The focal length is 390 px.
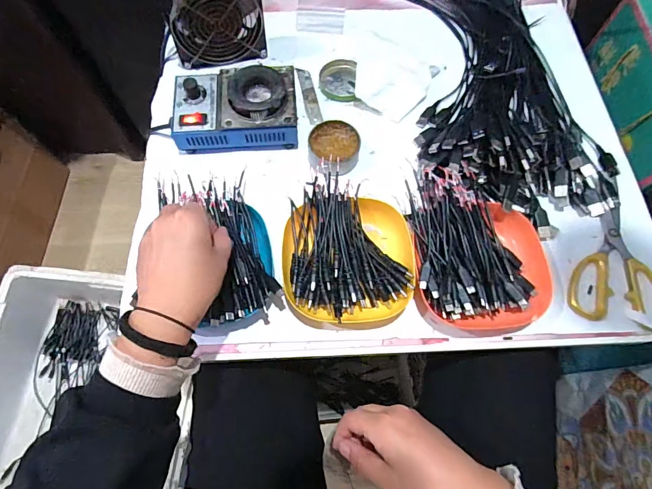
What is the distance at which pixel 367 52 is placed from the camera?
1.848 feet

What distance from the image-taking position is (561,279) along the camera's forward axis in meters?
0.44

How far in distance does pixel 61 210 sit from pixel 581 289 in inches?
44.97

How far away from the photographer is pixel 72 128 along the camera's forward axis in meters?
0.99

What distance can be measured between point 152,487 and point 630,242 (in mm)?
544

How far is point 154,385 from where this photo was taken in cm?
28.7

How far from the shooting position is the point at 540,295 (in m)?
0.42

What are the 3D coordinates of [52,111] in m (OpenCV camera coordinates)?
(-0.655, -0.317, 0.939)

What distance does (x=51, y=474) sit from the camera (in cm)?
26.7

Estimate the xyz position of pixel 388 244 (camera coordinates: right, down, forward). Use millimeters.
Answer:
(71, 0, 452)

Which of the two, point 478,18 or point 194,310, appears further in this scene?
point 478,18

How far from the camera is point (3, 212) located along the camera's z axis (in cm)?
86.5

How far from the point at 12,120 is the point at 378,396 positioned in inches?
40.24

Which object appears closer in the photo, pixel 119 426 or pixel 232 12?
pixel 119 426

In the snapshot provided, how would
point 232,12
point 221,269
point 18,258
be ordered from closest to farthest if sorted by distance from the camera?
point 221,269 → point 232,12 → point 18,258

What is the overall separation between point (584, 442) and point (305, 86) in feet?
2.46

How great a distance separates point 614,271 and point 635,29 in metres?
0.48

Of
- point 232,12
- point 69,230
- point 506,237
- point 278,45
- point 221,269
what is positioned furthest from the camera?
point 69,230

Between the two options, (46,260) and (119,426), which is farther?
(46,260)

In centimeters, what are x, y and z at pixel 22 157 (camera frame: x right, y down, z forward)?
(-70.6, -20.2, 91.0)

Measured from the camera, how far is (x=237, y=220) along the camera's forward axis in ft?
1.41

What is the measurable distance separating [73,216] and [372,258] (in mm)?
936

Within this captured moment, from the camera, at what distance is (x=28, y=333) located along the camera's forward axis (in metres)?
0.83
